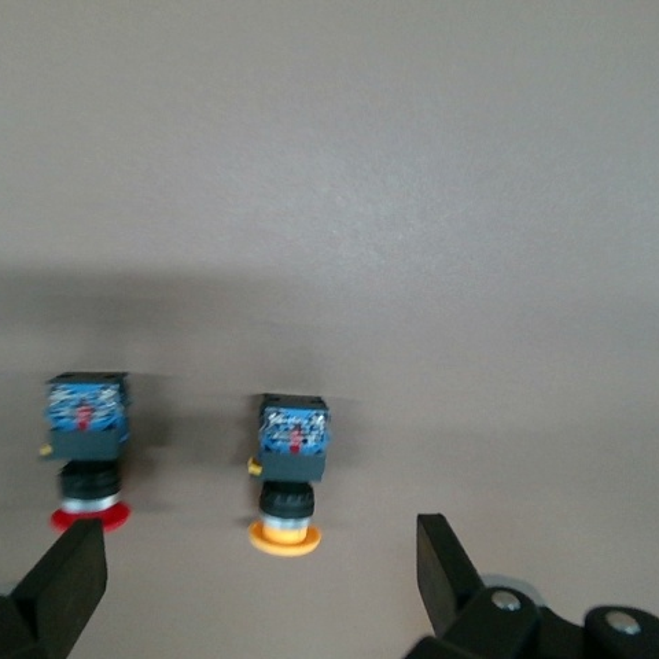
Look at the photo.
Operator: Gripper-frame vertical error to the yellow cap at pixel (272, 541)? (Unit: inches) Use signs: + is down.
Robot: 2.5
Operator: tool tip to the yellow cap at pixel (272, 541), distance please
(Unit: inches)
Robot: 5.0
